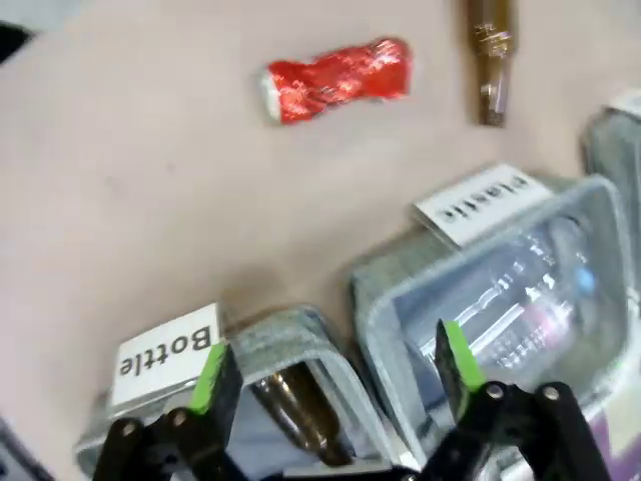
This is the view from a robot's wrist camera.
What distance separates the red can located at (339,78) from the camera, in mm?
Somewhere near 262 mm.
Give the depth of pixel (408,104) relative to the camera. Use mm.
Somewhere near 317 mm.
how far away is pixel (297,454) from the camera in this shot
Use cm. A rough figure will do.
37 cm, roughly.
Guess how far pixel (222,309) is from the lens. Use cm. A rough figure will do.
The depth is 32 cm.
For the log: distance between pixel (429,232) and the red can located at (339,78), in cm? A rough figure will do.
My estimate is 16 cm.
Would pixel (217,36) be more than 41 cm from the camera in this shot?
no
